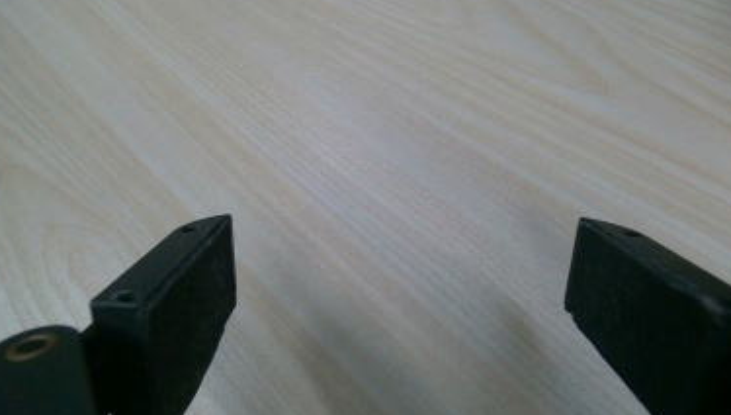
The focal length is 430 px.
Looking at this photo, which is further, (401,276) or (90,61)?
(90,61)

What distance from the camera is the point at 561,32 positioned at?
167 mm

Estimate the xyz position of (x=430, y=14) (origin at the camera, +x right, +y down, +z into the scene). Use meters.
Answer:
(0.027, -0.080, 0.176)

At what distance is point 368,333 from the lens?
0.12 meters

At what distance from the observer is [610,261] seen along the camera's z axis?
2.95 inches

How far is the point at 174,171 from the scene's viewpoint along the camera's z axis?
0.15 m

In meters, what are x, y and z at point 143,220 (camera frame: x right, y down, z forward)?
(-0.074, 0.004, 0.140)

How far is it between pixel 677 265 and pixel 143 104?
0.17m

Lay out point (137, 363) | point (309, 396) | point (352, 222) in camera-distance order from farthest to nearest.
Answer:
1. point (352, 222)
2. point (309, 396)
3. point (137, 363)

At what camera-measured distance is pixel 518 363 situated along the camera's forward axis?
11.3 centimetres

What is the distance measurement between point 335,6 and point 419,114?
0.07 meters

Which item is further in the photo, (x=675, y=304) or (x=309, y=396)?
(x=309, y=396)

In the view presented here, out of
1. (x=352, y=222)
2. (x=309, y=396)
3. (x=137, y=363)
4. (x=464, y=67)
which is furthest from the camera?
(x=464, y=67)

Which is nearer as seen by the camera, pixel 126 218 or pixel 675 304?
pixel 675 304

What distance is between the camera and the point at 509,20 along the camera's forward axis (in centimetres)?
17.1

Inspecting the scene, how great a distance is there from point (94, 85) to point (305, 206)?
0.356 ft

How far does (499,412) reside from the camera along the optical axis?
108mm

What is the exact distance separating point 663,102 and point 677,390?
121 millimetres

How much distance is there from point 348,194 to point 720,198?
114 millimetres

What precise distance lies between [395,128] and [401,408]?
9.0 centimetres

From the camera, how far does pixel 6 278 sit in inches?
5.27

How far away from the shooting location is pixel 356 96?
158mm

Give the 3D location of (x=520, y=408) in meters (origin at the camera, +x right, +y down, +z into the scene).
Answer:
(0.040, 0.051, 0.108)
